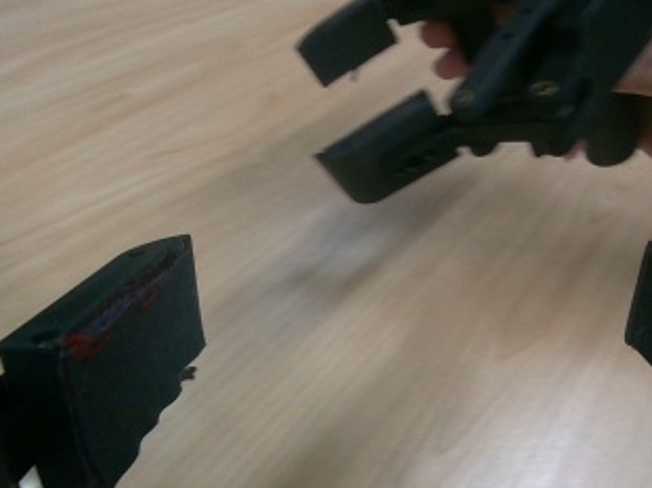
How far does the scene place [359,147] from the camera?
13.2cm

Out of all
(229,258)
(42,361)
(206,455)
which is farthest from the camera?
(229,258)

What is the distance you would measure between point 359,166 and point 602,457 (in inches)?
7.11

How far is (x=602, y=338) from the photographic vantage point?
0.768ft

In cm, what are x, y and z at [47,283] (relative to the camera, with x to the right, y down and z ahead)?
(-13.1, 1.9, 22.8)

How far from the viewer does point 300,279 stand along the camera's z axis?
0.24 metres

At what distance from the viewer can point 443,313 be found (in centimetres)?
23.7

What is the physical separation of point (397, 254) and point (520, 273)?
74mm

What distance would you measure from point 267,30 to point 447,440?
334mm

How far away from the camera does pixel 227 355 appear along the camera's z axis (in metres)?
0.21

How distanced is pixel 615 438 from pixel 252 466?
0.17 metres

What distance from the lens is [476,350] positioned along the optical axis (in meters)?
0.23

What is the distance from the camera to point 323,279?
24.3 cm

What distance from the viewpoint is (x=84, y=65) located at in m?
0.33

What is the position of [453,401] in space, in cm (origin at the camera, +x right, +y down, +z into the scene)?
(6.0, 7.4, 20.9)

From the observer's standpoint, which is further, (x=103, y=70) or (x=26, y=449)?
(x=103, y=70)

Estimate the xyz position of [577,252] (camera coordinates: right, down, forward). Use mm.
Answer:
(157, 5, 269)

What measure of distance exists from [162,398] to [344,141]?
8.8 cm

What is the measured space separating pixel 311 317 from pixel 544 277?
13.8 centimetres

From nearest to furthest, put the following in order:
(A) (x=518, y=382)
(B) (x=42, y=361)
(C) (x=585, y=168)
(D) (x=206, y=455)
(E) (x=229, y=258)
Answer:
(B) (x=42, y=361), (D) (x=206, y=455), (A) (x=518, y=382), (E) (x=229, y=258), (C) (x=585, y=168)

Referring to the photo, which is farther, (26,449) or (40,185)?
(40,185)

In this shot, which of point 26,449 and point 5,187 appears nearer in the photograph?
point 26,449

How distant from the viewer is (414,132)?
0.428ft
